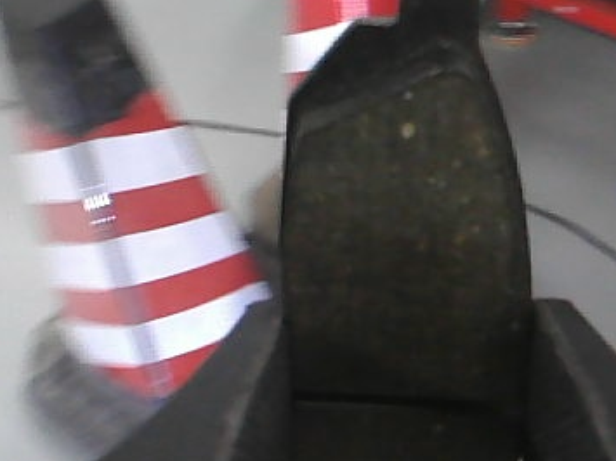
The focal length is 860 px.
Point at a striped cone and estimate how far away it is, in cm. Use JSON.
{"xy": [153, 269], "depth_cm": 99.1}
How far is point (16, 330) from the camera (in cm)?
130.0
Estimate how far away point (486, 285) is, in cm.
11.8
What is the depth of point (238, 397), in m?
0.099
